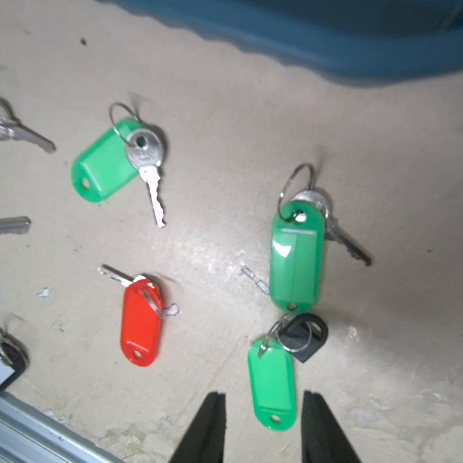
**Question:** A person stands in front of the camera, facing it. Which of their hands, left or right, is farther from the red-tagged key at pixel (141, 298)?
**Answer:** left

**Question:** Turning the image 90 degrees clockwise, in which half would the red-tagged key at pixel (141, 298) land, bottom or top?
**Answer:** top

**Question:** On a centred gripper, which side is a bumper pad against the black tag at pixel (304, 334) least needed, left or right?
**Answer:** left

